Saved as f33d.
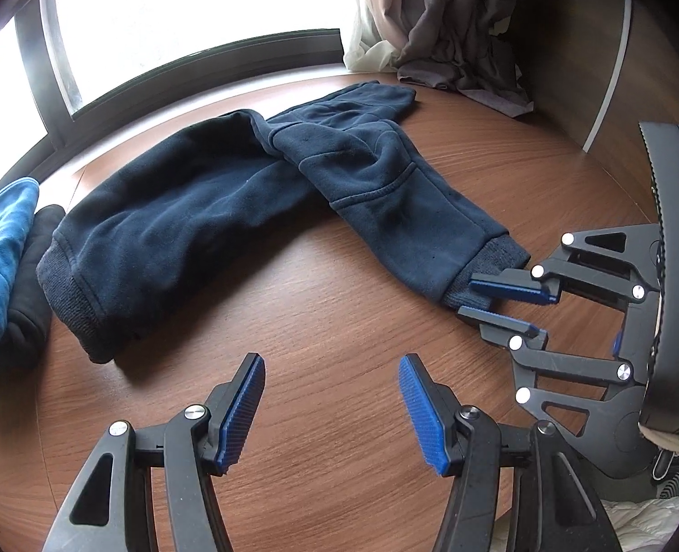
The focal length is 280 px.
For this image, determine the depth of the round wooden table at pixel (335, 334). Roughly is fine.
About 6 in from the camera.
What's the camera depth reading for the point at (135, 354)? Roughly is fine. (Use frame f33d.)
Approximately 6 in.
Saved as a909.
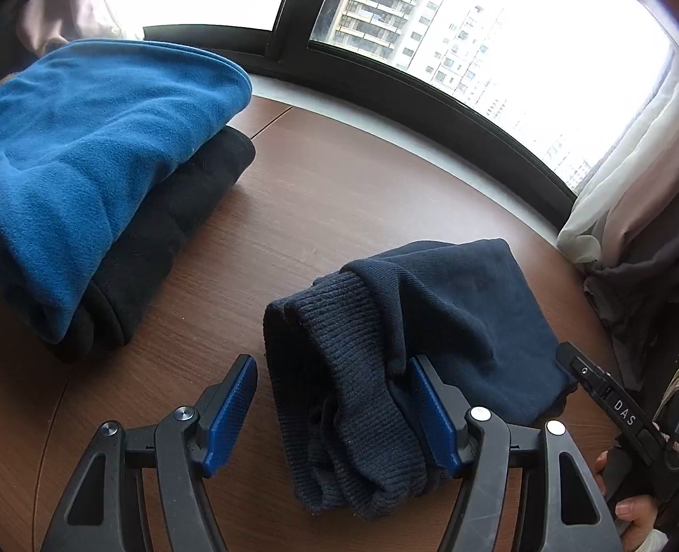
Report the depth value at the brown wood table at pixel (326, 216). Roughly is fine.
The depth is 9 in.
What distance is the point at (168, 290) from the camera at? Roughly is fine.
Estimated at 6 in.
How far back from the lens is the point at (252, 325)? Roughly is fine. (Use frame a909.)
6 in.
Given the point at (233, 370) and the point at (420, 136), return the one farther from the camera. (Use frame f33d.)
the point at (420, 136)
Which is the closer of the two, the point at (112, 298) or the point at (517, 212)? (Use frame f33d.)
It looks like the point at (112, 298) is nearer.
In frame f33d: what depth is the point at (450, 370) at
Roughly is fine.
It's roughly 6 in from the lens.
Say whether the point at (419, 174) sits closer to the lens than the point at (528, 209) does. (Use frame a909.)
Yes
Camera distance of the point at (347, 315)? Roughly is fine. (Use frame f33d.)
It's about 7 in away.
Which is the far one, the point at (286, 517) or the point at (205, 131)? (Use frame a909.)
The point at (205, 131), by depth.
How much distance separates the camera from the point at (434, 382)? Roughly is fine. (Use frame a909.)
The camera is 3 in from the point at (434, 382).
